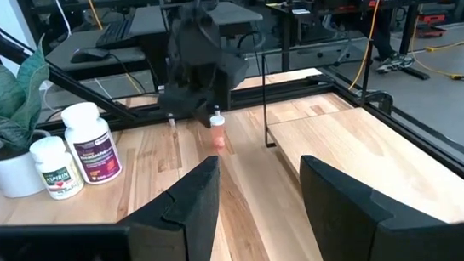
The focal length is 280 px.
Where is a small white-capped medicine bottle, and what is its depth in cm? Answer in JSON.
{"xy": [88, 134], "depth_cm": 42.1}
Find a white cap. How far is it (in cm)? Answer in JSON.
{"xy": [80, 113], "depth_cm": 42.0}
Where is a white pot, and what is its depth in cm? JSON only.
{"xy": [14, 173], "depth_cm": 43.2}
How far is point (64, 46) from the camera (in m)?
1.092
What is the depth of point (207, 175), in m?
0.085
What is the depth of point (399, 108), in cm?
229.0
